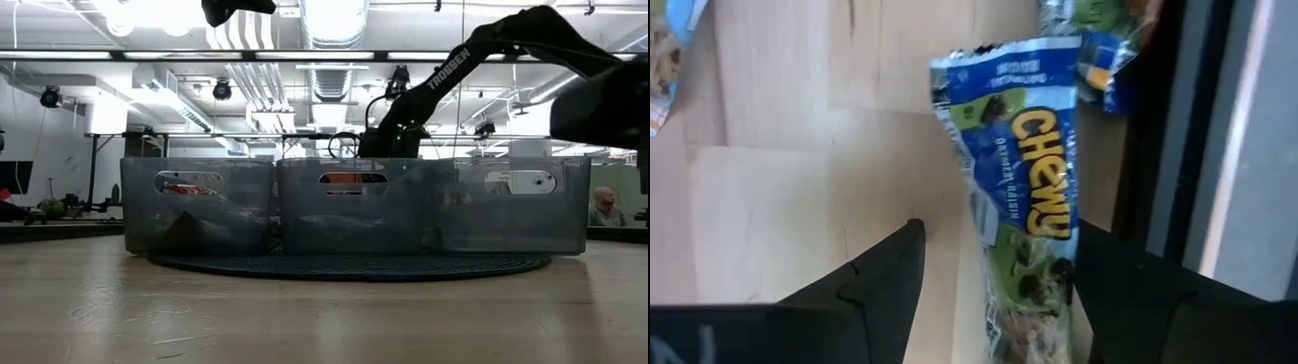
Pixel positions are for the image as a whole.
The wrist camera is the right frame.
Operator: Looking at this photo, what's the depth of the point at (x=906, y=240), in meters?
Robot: 0.086 meters.
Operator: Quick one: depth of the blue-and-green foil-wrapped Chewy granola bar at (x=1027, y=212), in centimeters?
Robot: 8.5 centimeters.
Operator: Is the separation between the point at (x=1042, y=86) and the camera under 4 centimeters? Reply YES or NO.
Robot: NO.
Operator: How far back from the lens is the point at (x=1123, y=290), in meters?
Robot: 0.075 meters.
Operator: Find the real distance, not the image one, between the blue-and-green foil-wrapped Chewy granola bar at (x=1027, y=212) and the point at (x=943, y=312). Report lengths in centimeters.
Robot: 5.4 centimeters.
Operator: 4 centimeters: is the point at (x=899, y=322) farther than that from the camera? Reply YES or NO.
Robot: YES.
